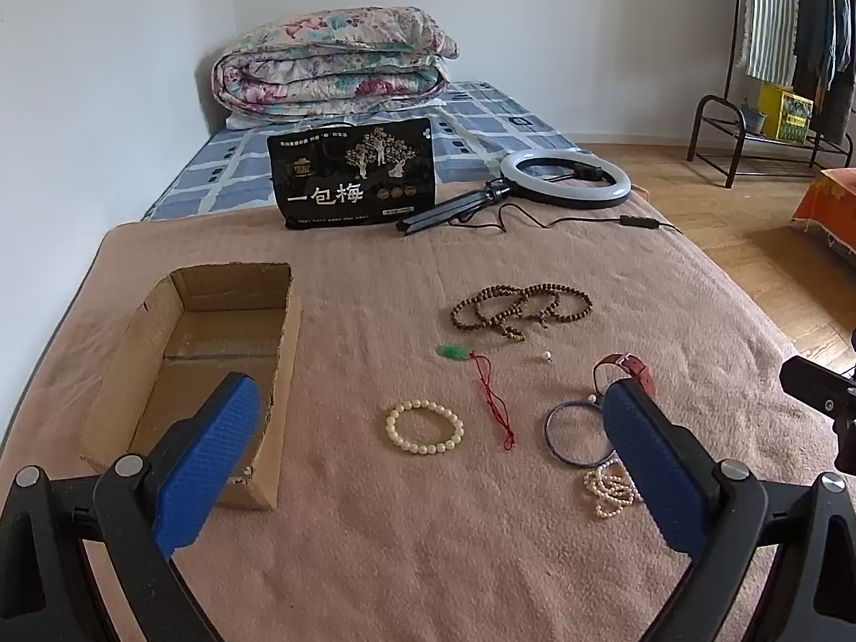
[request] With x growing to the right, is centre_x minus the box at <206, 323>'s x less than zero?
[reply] no
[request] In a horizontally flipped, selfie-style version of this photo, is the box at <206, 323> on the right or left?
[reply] right
